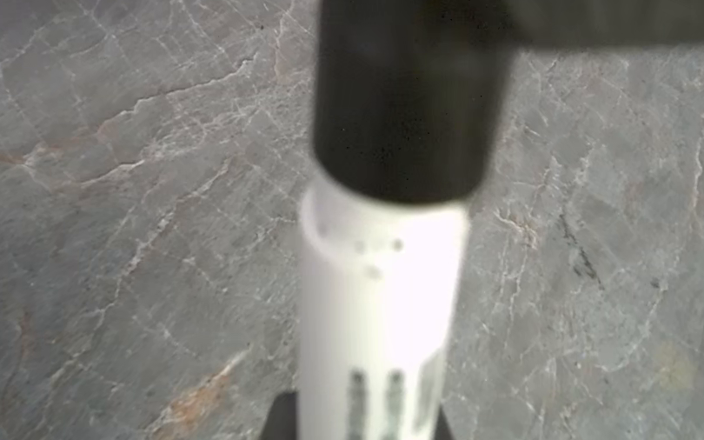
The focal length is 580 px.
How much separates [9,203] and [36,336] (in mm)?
45

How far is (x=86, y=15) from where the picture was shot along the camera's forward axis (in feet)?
0.792

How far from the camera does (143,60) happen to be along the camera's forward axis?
24.3cm

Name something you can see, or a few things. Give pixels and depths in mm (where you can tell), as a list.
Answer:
- black cap (397, 50)
- pen (369, 374): 50 mm

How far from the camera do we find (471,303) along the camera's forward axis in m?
0.256

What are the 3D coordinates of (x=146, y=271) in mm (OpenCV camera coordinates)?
(-74, 16, 218)

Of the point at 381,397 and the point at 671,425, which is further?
the point at 671,425

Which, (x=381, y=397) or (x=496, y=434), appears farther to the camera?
(x=496, y=434)

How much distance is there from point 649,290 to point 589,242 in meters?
0.034

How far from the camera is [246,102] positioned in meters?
0.252

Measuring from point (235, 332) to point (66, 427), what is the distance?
0.058 meters

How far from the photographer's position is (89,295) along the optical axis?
0.210 meters

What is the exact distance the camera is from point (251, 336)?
0.731ft

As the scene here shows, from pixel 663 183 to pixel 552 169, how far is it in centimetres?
6.8

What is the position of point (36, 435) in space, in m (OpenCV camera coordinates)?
(-0.096, 0.059, 0.193)

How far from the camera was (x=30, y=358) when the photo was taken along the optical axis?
198mm

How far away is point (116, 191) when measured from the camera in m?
0.223
